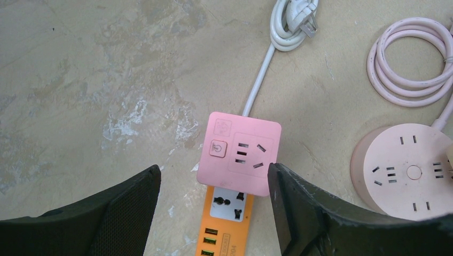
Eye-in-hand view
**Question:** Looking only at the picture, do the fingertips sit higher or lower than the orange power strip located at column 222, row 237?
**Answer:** Higher.

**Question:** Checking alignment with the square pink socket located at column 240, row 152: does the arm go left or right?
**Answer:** Right.

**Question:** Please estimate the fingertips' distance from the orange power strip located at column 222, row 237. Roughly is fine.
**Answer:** 12 cm.

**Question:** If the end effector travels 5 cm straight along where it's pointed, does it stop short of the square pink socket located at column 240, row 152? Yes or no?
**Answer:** No.

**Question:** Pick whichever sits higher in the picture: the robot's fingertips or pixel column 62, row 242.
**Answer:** The robot's fingertips.

